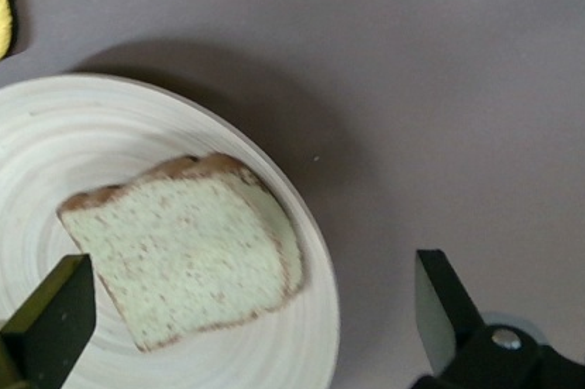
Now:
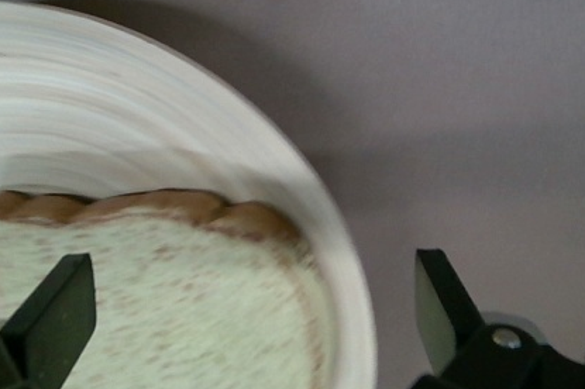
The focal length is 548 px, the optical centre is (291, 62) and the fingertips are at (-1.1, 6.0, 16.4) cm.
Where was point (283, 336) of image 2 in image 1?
[251, 234]
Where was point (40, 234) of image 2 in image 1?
[95, 212]
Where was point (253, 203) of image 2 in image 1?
[209, 155]
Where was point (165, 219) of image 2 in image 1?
[156, 180]
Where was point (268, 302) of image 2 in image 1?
[233, 214]
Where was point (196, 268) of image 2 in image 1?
[186, 206]
